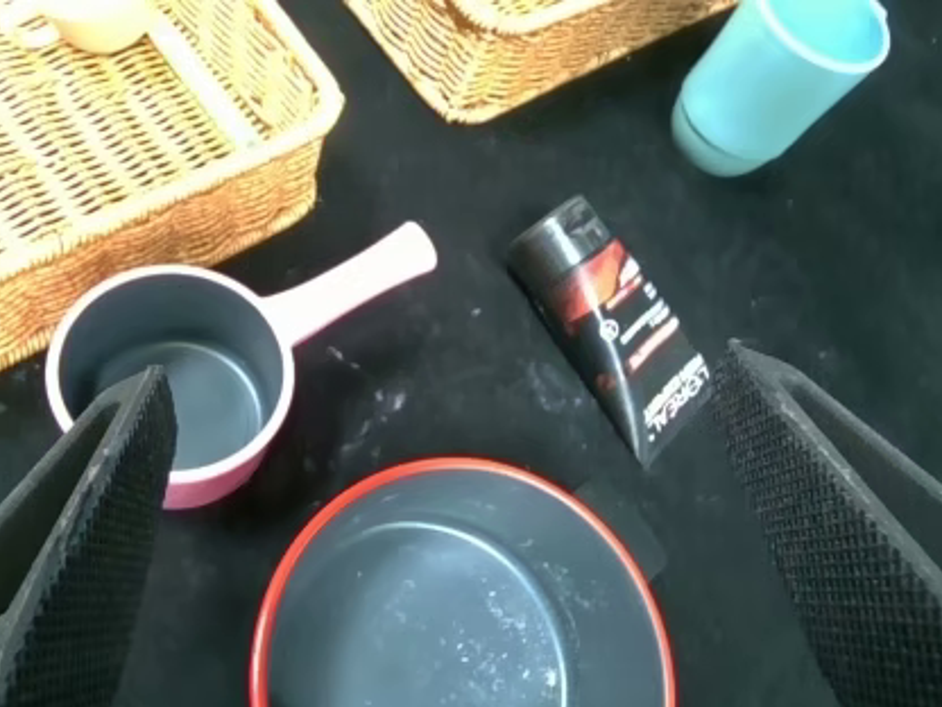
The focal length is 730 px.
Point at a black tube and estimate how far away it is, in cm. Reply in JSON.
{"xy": [612, 320], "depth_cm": 35.2}
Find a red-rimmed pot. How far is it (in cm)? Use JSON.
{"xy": [460, 680], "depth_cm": 30.2}
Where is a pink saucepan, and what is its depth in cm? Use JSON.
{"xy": [175, 318], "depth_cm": 31.0}
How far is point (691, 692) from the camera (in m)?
0.32
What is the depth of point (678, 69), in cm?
48.8
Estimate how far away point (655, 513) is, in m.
0.35
